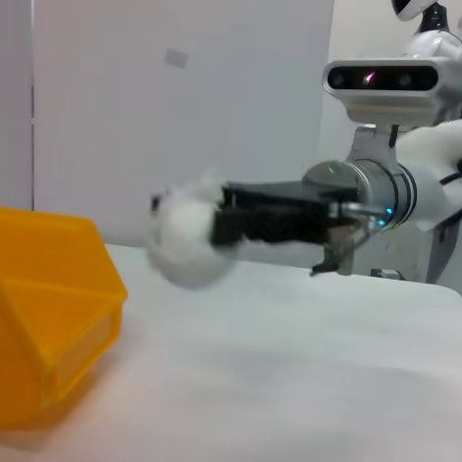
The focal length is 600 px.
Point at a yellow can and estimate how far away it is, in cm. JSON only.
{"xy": [2, 295], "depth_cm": 37.0}
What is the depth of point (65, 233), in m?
0.498
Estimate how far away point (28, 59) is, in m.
0.829
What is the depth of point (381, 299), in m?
0.721
